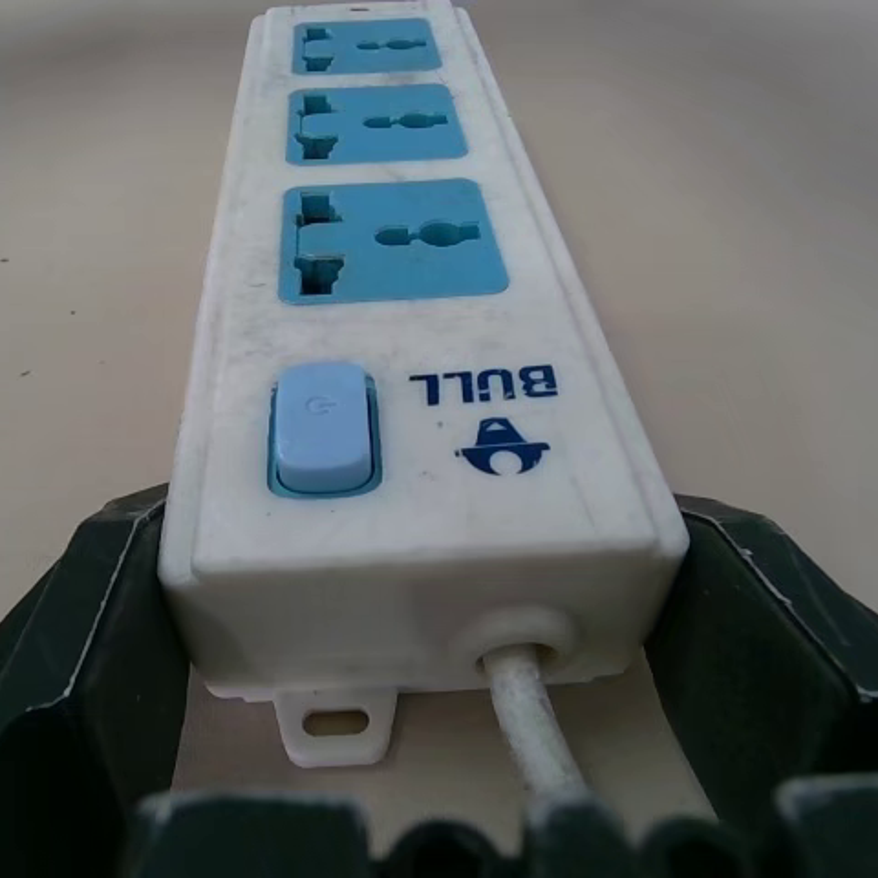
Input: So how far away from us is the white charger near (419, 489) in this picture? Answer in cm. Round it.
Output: 8 cm
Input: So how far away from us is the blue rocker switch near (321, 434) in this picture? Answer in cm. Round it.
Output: 8 cm
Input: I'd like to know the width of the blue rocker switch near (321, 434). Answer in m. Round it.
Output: 0.01 m
